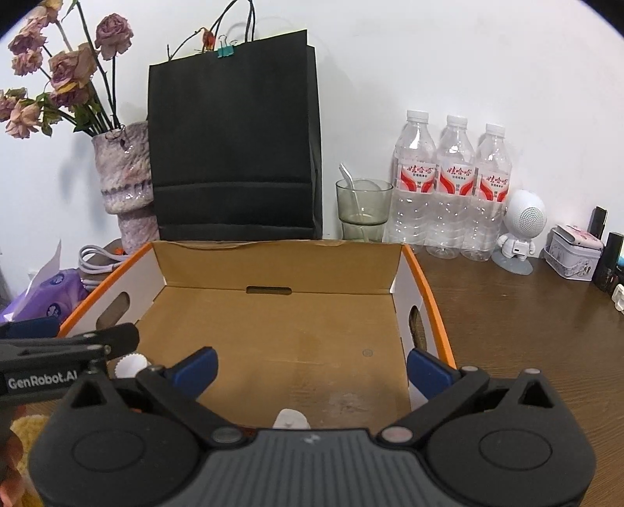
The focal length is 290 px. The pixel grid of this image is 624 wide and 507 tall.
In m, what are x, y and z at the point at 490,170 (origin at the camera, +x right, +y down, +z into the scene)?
(0.261, -0.164, 0.348)

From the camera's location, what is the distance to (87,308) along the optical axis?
22.7cm

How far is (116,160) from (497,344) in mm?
591

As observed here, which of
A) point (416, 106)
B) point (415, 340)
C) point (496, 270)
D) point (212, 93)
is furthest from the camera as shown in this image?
point (496, 270)

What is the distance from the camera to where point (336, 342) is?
0.943 ft

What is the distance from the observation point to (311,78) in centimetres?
29.9

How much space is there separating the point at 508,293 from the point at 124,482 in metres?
0.45

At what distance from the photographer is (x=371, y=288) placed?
0.35 meters

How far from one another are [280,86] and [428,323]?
1.003 feet

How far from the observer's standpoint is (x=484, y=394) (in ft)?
0.24

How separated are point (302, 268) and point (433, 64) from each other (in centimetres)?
37.1

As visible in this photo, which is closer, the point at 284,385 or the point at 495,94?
the point at 284,385

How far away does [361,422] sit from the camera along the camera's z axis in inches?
8.28

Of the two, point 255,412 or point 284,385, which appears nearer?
point 255,412

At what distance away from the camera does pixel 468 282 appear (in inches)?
14.82

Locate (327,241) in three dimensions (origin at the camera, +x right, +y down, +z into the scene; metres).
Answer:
(0.016, -0.044, 0.323)

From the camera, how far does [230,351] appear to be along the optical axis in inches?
10.91

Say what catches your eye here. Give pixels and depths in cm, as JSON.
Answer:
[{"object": "orange-rimmed cardboard box", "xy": [273, 324], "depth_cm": 31.2}, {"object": "tall black paper bag", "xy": [234, 140], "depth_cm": 33.7}]
